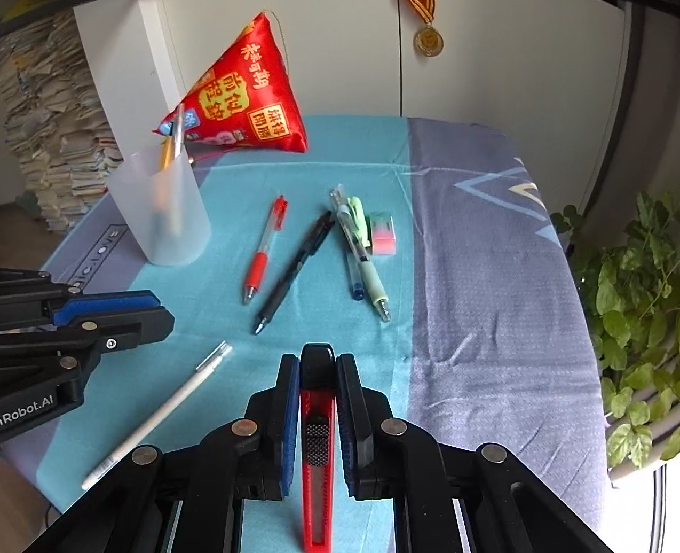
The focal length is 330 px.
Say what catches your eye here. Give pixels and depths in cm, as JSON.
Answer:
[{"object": "black pen", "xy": [295, 272], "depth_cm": 25.7}, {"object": "red utility knife", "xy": [317, 448], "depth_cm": 11.4}, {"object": "green pen", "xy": [367, 261], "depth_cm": 25.1}, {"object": "white pen", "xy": [159, 410], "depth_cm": 18.0}, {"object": "red pen", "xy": [263, 250], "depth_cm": 27.4}, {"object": "red triangular pillow", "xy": [245, 95], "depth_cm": 35.3}]

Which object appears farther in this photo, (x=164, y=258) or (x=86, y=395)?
(x=164, y=258)

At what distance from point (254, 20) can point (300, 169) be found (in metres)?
0.234

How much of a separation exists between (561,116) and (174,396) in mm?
848

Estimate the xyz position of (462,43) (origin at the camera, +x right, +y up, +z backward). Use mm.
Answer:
(256, 466, -507)

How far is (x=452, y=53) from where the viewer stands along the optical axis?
52.9 centimetres

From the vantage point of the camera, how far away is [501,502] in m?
0.051

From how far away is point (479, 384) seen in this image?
0.187m

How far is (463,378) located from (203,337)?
181 mm

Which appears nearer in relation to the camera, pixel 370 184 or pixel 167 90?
pixel 370 184

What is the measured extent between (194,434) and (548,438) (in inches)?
8.78

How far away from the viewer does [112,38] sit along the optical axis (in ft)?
1.602

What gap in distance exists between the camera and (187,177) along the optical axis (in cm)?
24.7

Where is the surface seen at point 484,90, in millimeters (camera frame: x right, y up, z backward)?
(314, 393, -573)

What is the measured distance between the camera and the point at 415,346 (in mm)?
211

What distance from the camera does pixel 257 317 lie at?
23.5cm

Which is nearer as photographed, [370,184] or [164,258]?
[164,258]

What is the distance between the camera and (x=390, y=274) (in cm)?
25.7
